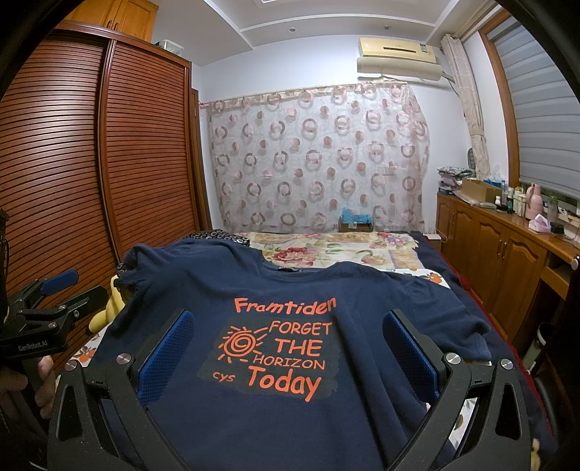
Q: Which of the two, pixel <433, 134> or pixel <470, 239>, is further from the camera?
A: That's pixel <433, 134>.
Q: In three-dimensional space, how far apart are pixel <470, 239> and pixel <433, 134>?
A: Roughly 111.2cm.
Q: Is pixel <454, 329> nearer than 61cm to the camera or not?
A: Yep
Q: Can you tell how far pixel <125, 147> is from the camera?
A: It's about 77.8cm away.
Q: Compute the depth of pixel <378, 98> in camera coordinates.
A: I'd say 166.9cm.
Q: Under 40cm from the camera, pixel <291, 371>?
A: Yep
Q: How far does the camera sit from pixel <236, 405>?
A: It's roughly 20.3cm from the lens.
